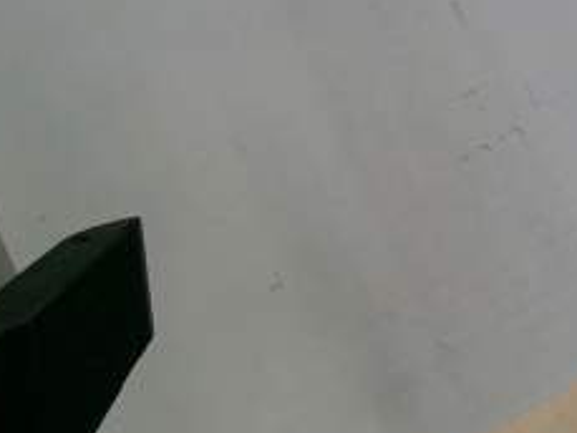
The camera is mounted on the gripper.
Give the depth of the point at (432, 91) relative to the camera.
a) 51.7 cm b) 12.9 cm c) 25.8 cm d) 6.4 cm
c

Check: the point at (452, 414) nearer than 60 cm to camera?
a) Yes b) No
a

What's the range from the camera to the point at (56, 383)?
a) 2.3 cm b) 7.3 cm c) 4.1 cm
b

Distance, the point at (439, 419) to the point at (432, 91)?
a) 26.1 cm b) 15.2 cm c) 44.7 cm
b

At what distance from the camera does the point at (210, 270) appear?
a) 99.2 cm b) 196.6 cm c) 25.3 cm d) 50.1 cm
c

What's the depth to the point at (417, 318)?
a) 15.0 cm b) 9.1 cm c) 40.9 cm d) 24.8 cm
d

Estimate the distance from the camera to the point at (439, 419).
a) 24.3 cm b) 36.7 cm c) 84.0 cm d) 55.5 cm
a

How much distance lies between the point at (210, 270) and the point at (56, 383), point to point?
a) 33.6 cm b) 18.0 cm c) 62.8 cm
b

